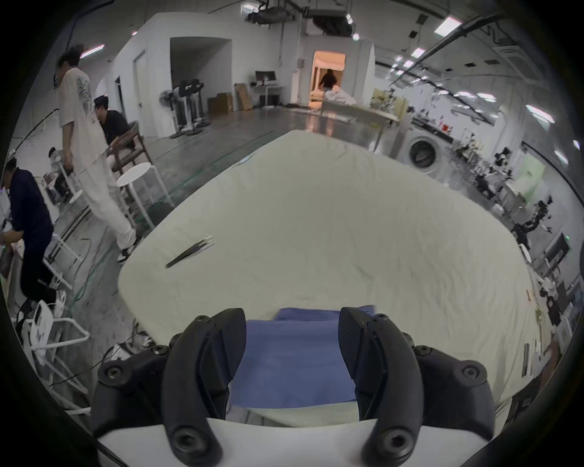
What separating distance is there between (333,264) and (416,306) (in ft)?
0.731

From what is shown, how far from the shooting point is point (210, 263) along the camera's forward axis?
320mm

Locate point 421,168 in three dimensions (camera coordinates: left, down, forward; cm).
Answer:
(-158.0, -80.7, 163.3)

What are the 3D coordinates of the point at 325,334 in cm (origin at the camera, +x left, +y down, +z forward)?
(-5.2, 16.0, 24.0)

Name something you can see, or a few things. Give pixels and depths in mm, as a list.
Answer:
- blue short-sleeved shirt (293,356): 221 mm

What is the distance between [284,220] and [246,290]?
194 millimetres

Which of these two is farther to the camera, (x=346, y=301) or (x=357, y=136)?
(x=357, y=136)

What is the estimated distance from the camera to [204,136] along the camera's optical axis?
252.2 cm

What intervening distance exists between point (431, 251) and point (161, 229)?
75.2cm

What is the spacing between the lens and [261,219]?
41.4 centimetres

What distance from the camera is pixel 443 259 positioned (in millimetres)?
389

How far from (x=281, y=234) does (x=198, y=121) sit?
184.36 inches

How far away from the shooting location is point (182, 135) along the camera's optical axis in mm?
2689

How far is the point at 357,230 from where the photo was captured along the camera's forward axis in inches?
16.84

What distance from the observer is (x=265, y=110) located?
13.828 feet

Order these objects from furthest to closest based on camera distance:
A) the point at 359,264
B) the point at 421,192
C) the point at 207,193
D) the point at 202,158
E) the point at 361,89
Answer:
the point at 361,89, the point at 202,158, the point at 421,192, the point at 207,193, the point at 359,264

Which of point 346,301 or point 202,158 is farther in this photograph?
point 202,158

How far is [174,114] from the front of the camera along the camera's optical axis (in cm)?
239.1
